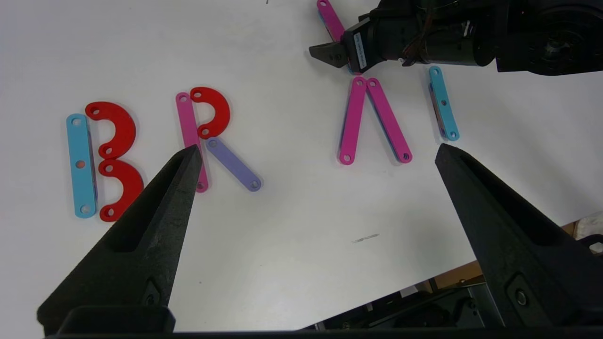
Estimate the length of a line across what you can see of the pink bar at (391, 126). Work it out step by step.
True size ≈ 13.2 cm
Endpoints: (369, 78), (407, 162)
Apparent size = √((407 - 369)² + (162 - 78)²) = 92 px
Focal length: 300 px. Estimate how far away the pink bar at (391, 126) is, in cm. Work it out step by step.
Depth = focal length · true size / apparent size = 300 · 13.2 / 92 = 43.0 cm
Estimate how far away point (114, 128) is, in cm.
36.2
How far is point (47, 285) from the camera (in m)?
0.31
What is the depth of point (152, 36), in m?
0.40
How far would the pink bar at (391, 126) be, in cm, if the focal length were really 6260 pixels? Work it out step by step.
Depth = focal length · true size / apparent size = 6260 · 13.2 / 92 = 898.2 cm
